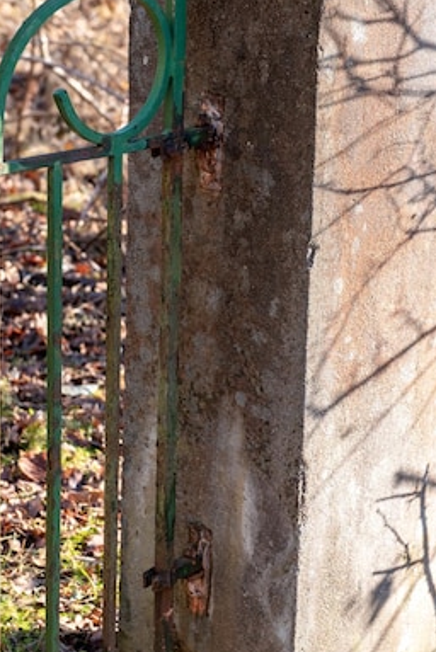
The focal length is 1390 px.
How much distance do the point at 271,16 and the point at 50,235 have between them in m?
0.61

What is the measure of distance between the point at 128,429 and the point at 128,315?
27 centimetres

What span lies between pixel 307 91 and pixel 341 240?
1.09ft

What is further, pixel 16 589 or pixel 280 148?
pixel 16 589

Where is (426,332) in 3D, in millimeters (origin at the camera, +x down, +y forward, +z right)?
(15, 3126, 470)

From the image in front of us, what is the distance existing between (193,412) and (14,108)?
609cm

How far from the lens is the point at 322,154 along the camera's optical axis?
2739mm

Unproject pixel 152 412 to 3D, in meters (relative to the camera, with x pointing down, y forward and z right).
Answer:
(0.20, 3.21, -0.15)

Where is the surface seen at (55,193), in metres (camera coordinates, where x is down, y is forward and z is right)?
(-0.26, 2.70, -0.32)

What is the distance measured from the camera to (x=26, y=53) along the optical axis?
8.70 meters

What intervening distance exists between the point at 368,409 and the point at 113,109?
16.9 ft

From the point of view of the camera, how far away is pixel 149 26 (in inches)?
118

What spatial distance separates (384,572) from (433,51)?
1192mm

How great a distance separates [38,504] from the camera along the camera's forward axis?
14.4 feet

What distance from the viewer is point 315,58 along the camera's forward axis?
8.75ft

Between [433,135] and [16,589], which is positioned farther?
[16,589]

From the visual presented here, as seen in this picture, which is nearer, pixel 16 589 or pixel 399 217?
pixel 399 217

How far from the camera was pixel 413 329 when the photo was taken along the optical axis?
3.09 metres

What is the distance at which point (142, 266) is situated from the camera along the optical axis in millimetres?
3165

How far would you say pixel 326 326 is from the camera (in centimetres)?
287

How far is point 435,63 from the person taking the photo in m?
2.94
